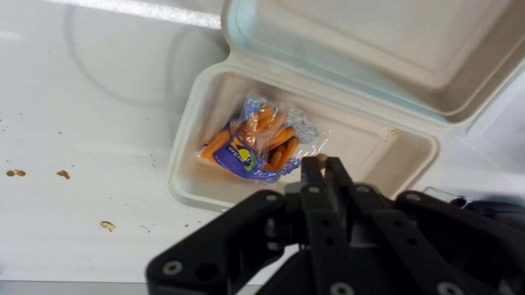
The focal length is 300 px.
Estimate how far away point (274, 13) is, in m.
0.235
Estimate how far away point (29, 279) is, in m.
0.436
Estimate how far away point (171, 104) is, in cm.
27.9
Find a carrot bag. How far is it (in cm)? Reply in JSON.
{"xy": [259, 146], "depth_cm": 26.5}
